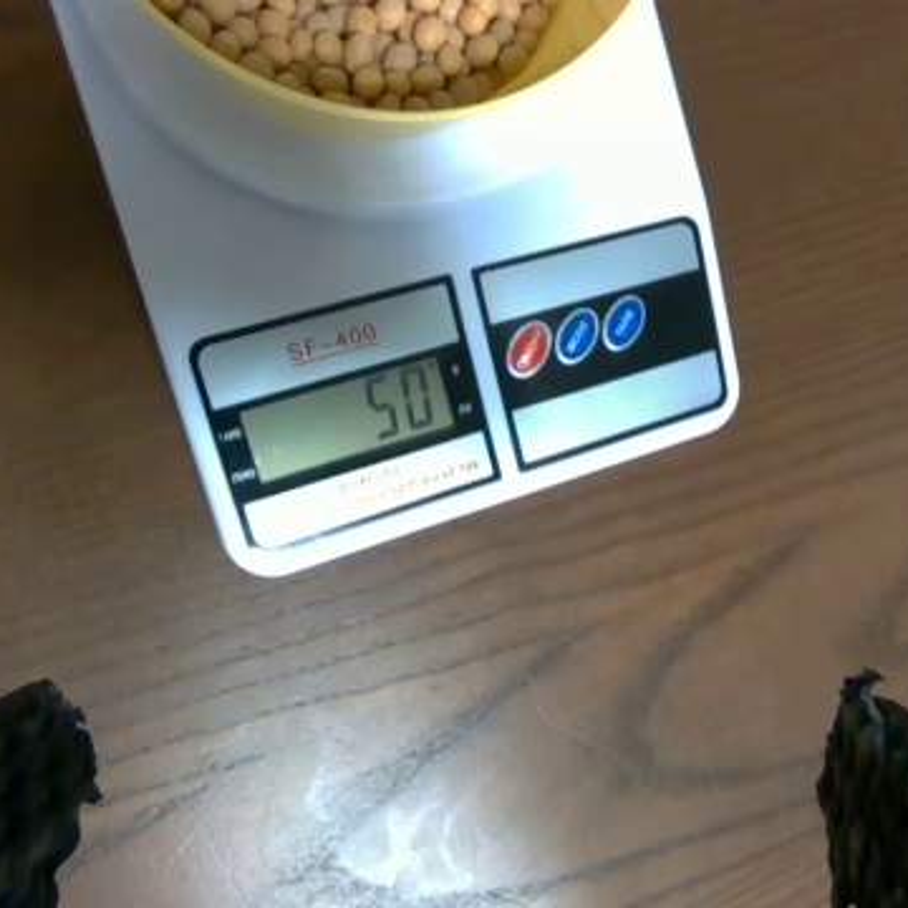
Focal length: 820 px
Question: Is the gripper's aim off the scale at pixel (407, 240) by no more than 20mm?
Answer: Nope

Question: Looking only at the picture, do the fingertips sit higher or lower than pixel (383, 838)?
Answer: Higher

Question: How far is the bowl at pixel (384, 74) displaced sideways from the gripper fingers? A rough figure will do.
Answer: Left 16mm

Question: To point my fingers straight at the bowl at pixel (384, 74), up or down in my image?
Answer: Up

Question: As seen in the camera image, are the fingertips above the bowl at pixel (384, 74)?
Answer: Nope

